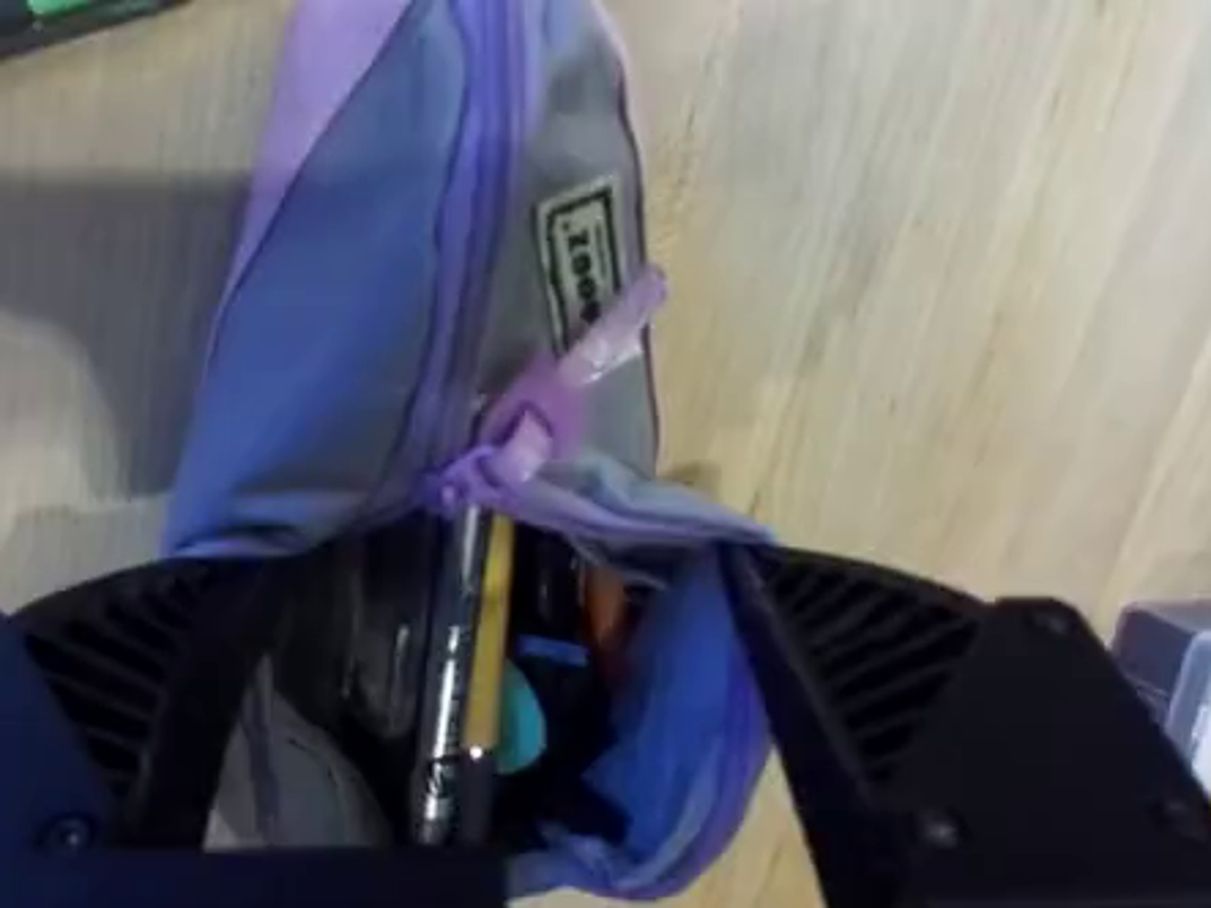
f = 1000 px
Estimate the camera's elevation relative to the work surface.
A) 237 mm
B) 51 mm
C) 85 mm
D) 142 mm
A
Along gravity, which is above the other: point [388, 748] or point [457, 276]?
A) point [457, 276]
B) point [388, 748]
A
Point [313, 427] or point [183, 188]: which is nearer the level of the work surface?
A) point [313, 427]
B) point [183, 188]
B
